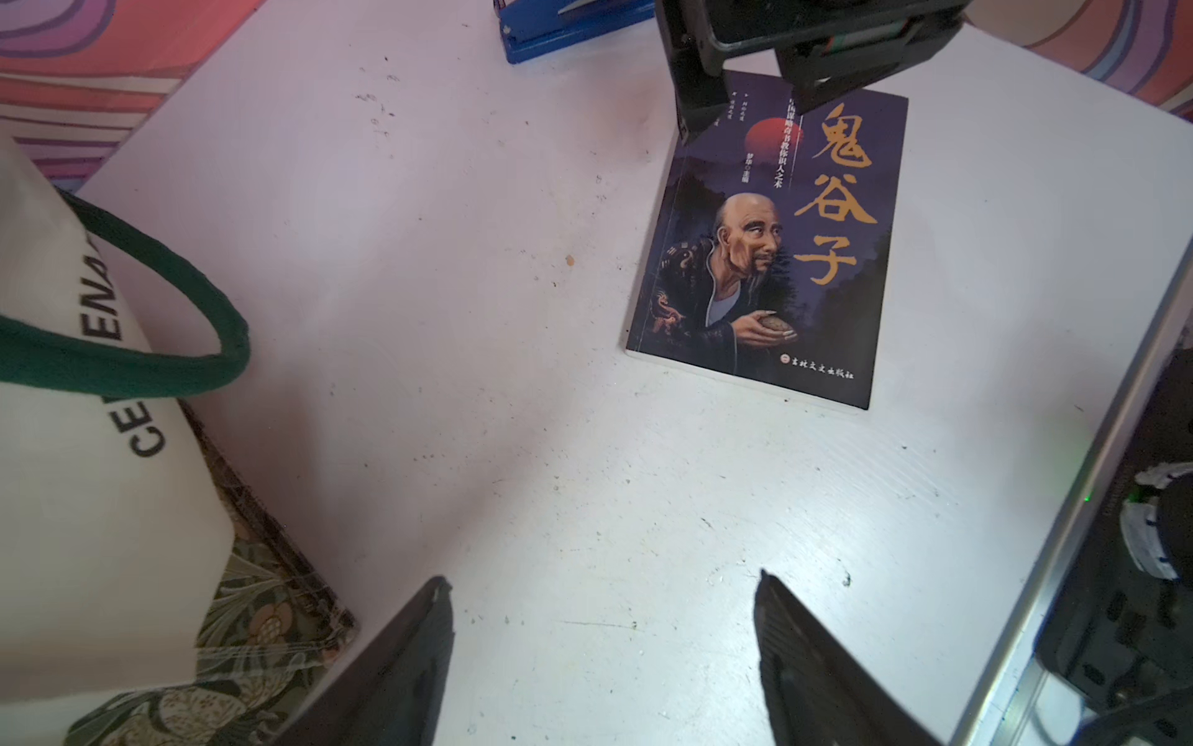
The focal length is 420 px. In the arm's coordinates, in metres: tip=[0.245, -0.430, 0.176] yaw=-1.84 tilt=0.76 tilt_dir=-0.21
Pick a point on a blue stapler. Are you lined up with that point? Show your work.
Blue stapler: pixel (568, 25)
Going straight down, the gripper lands at: (613, 540)
Gap right in the image ≈ -0.029 m
Gap up in the image ≈ 0.355 m
Image right, in the arm's axes = (cos(yaw), sin(yaw)) = (cos(-1.84), sin(-1.84)) = (-0.266, -0.964)
Image up, in the arm's axes = (-sin(yaw), cos(yaw)) = (0.964, -0.266)
Move = gap right * image right + gap up * image up = -0.029 * (-0.266, -0.964) + 0.355 * (0.964, -0.266) = (0.350, -0.066) m
Target = tip + move = (0.245, -0.430) + (0.350, -0.066) = (0.595, -0.496) m
Distance to move = sqrt(0.350^2 + (-0.066)^2) = 0.356 m
Lined up (within 0.02 m)? 0.356 >= 0.02, so no
